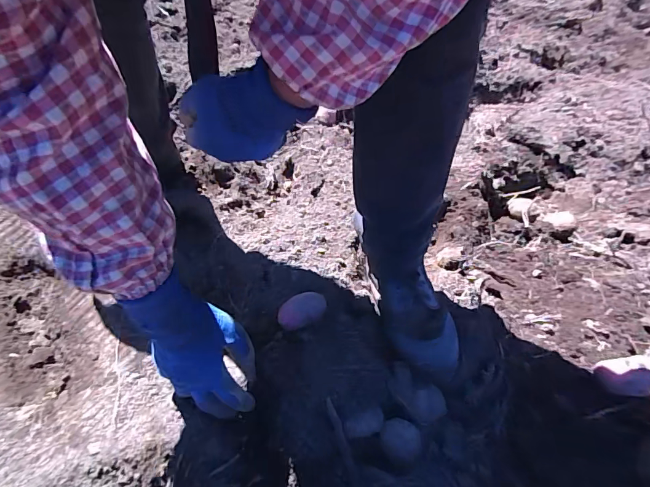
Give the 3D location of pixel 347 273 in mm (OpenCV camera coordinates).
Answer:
(32, 49, 639)

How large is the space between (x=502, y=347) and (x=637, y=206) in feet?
1.785

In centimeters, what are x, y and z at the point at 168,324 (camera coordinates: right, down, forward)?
(-14.4, 7.5, 34.9)

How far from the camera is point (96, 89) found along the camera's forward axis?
0.784ft

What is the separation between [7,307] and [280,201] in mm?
520

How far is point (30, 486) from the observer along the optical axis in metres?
0.367

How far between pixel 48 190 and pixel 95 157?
36 millimetres

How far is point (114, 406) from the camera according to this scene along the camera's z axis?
443 mm

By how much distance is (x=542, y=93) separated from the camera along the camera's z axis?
3.981ft

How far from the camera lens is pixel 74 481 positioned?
37.9cm

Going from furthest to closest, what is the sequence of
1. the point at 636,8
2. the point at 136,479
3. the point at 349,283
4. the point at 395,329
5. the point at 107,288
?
the point at 636,8, the point at 349,283, the point at 395,329, the point at 136,479, the point at 107,288

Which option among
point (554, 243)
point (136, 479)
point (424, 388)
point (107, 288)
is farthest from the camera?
point (554, 243)

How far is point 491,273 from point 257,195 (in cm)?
47.4

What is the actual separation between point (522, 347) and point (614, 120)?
2.519 feet

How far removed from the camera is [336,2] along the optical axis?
27.1cm

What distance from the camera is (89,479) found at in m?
0.384

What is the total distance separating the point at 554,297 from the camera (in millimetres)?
690

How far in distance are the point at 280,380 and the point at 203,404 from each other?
9.7cm

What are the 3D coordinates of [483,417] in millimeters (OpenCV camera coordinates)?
(196, 220, 519)

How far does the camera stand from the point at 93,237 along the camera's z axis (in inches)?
10.65

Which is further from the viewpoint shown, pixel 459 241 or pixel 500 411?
pixel 459 241

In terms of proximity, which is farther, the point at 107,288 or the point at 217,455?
the point at 217,455

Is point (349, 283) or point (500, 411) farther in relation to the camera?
point (349, 283)
